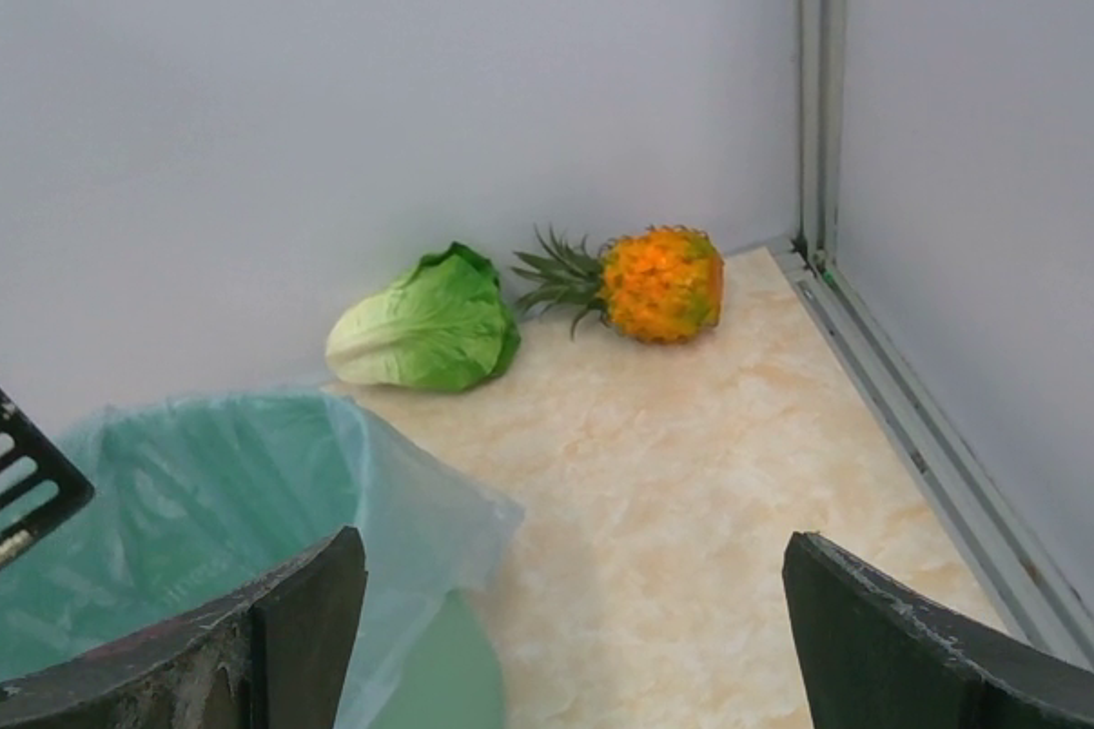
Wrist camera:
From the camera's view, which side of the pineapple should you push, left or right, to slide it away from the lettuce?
left
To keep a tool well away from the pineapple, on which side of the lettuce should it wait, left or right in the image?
left
